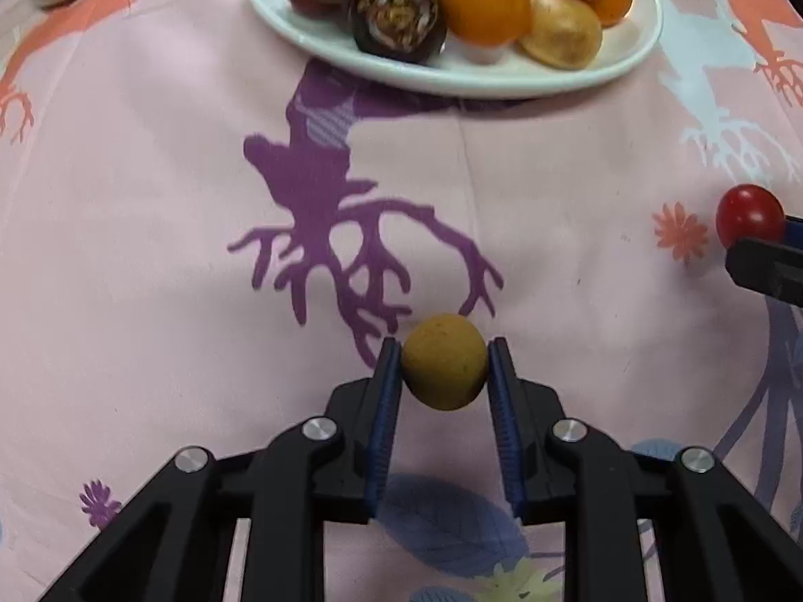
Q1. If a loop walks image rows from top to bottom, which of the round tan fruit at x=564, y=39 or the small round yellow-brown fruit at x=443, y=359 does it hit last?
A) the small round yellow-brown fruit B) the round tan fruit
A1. A

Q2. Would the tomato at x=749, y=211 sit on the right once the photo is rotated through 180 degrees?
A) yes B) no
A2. B

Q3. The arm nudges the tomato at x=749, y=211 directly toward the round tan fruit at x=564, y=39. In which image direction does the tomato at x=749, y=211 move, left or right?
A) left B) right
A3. A

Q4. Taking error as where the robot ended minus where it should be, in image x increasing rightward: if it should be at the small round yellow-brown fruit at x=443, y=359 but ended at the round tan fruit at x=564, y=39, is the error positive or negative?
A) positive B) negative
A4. A

